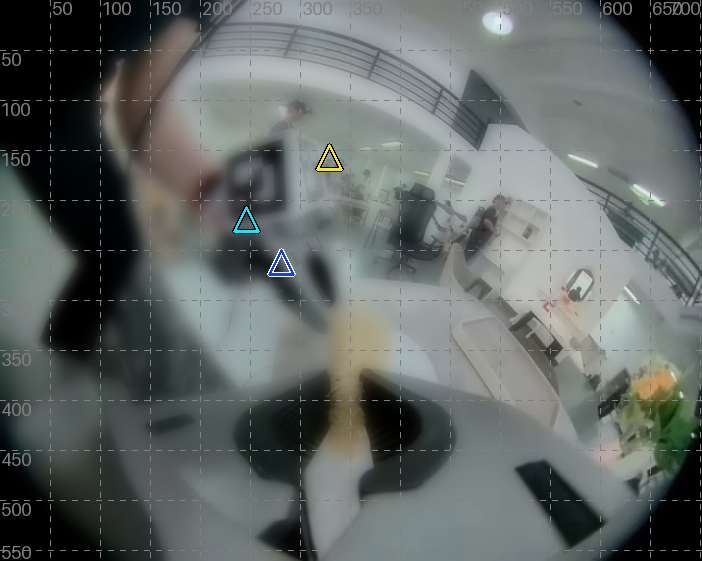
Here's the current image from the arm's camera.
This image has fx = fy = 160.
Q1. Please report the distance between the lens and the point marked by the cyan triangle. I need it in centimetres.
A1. 10.4

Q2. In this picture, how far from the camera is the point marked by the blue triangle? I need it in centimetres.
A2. 13.0

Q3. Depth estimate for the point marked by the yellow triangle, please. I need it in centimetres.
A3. 348.7

